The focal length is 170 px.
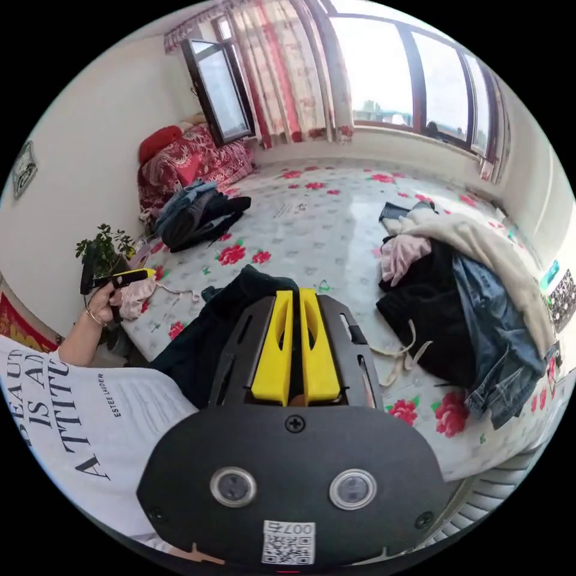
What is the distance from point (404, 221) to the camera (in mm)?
752

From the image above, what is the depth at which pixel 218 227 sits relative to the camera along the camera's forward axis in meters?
1.078

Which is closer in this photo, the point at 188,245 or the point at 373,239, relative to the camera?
the point at 373,239

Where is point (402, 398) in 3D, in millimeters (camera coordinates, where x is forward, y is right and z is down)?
(391, 366, 334)

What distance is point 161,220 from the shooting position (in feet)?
2.972

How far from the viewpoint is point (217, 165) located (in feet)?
5.108

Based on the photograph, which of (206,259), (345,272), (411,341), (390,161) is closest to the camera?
(411,341)

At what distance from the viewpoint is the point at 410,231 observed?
60.4 centimetres

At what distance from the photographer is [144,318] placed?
2.591 ft

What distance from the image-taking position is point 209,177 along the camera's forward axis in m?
1.536

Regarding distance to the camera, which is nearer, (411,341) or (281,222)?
(411,341)

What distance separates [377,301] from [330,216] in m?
0.653

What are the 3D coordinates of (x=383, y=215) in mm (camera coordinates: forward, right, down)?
(892, 605, -480)

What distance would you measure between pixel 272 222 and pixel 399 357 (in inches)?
40.75

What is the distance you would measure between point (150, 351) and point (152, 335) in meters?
0.092

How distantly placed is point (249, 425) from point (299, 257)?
81.3cm

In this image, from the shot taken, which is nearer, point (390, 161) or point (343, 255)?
point (343, 255)

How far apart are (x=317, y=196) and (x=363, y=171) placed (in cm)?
82.8

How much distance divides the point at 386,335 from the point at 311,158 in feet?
7.595

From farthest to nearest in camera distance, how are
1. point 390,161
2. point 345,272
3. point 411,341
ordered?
1. point 390,161
2. point 345,272
3. point 411,341

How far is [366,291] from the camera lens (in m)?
0.638

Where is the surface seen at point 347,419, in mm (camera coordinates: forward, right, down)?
(45, 21, 43)

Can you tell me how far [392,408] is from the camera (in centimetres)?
38.3
